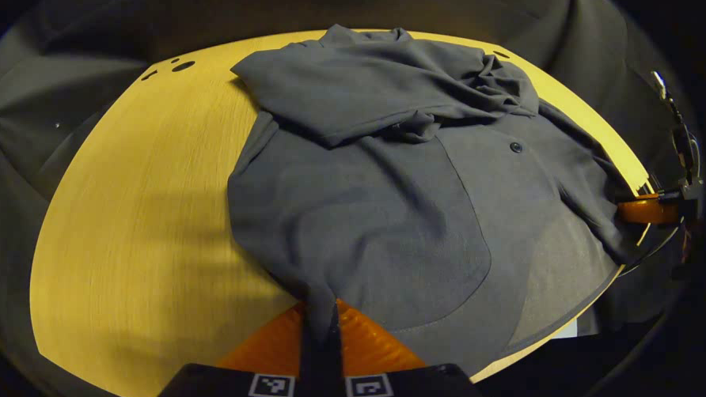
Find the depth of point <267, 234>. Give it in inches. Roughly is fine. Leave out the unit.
6
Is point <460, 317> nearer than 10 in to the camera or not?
Yes.
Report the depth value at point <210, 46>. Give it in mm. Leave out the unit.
437
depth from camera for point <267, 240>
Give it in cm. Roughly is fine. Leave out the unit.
16
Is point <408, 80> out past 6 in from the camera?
Yes.
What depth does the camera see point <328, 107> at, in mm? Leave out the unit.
220
